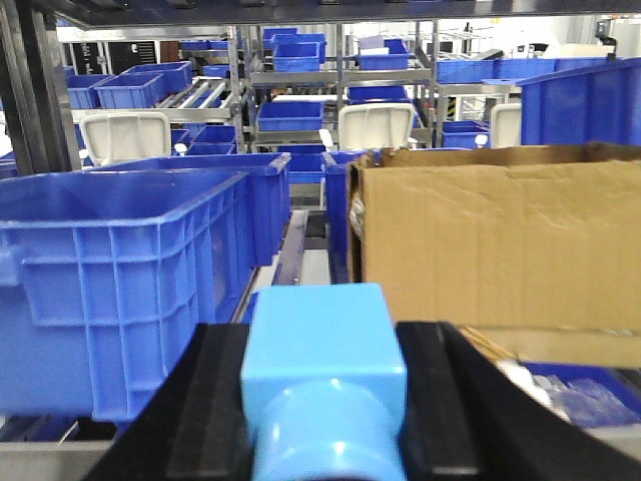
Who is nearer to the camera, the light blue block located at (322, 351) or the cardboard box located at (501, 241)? I'd say the light blue block.
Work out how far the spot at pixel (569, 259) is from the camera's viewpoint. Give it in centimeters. About 46.6 centimetres from the camera.
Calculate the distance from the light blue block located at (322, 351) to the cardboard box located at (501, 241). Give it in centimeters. About 41.3 centimetres apart.
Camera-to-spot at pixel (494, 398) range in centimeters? 7.9 centimetres from the camera.
